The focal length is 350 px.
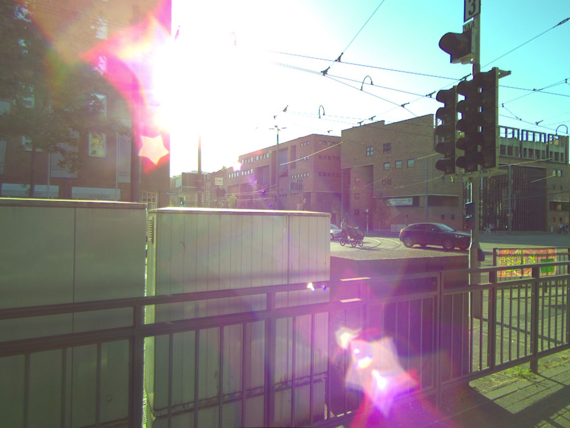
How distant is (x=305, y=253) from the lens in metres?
16.2

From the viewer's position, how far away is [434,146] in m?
5.64

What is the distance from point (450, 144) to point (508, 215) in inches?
2498

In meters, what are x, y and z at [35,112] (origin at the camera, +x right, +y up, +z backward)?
(-8.90, 3.46, -12.37)

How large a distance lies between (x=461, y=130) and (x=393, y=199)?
213ft

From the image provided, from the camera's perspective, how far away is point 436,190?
6329cm

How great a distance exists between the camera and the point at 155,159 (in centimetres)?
2733

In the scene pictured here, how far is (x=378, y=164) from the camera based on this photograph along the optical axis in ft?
231

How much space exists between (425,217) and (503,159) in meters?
27.6

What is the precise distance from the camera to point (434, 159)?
569 centimetres

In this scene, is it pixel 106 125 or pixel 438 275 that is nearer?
pixel 438 275

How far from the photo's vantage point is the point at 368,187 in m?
74.2

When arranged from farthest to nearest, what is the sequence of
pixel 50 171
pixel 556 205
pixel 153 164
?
pixel 556 205
pixel 153 164
pixel 50 171

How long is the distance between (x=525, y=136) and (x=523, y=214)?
16.8 meters

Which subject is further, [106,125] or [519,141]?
[519,141]

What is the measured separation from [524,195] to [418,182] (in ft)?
73.2

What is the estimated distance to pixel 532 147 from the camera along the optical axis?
74475 mm

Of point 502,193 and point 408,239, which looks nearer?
point 408,239

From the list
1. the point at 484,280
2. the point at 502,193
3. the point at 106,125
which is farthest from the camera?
the point at 502,193

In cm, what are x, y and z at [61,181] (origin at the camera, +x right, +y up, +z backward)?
(-1552, 214, -2405)

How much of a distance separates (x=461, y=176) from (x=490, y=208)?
6991cm

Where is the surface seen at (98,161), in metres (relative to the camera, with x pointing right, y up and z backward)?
(-13.58, 3.66, -25.35)

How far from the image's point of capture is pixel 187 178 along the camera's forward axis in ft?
107
